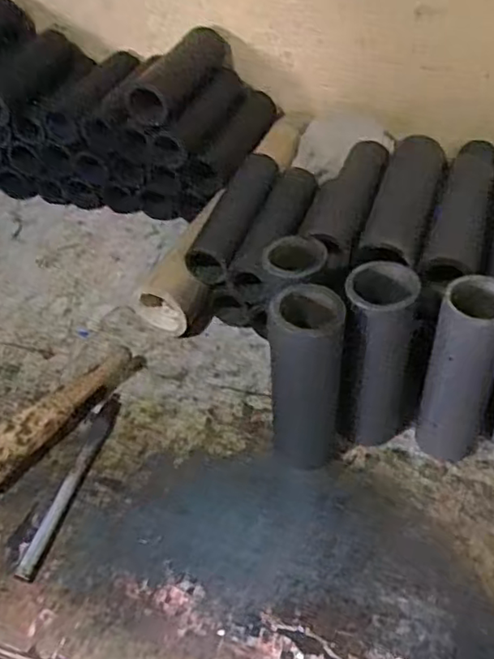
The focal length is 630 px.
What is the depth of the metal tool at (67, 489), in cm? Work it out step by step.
Opposite edges: (118, 395), (20, 580)
Physical span parallel to the image plane: about 19.2 cm
Span in the image = sqrt((118 - 20)^2 + (580 - 395)^2) = 209 px
Distance from the camera = focal length * physical span / span in the image = 630 * 19.2 / 209 = 57.9 cm
